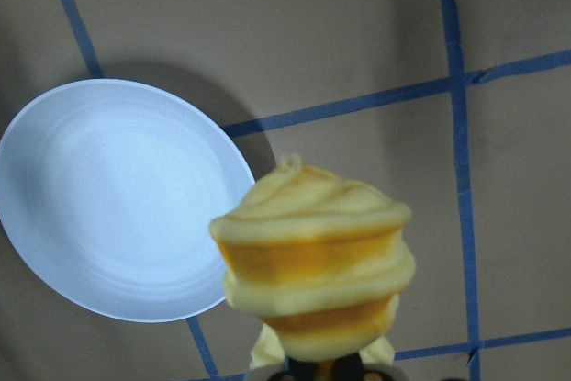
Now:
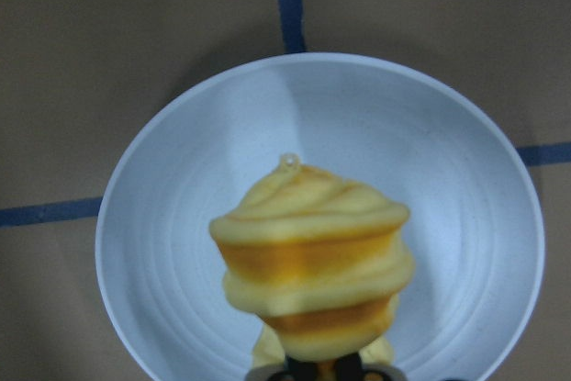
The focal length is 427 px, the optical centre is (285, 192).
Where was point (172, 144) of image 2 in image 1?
[31, 138]
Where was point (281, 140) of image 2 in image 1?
[102, 129]
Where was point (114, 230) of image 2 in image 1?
[8, 193]
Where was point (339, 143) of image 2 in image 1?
[137, 129]
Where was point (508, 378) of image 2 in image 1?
hidden
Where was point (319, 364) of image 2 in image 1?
on the gripper
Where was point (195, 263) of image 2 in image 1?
[71, 213]
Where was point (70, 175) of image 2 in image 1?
out of view
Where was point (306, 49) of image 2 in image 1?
[103, 73]
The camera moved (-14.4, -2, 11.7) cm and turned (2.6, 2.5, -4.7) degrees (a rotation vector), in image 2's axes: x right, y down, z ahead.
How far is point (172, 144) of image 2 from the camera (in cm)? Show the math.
Match in image 1: (31, 138)
Lens distortion: small
Without the rotation = (31, 138) rotated by (-2.6, -2.5, 4.7) degrees = (11, 135)
Disparity in x = 11 − 172 = -161 px
Pixels from centre = 11 − 285 = -274 px
Depth = (focal length × move right − pixels from centre × move ahead) ÷ disparity = (427 × (-14.4) − (-274) × 11.7) ÷ (-161) = (-6148.8 − (-3205.8)) ÷ (-161) = -2943 ÷ (-161) = 18.3 cm
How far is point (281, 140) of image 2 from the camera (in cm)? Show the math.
Match in image 1: (102, 129)
Lens distortion: small
Without the rotation = (102, 129) rotated by (-2.6, -2.5, 4.7) degrees = (86, 132)
Disparity in x = 86 − 281 = -195 px
Pixels from centre = 86 − 285 = -199 px
Depth = (focal length × move right − pixels from centre × move ahead) ÷ disparity = (427 × (-14.4) − (-199) × 11.7) ÷ (-195) = (-6148.8 − (-2328.3)) ÷ (-195) = -3820.5 ÷ (-195) = 19.6 cm
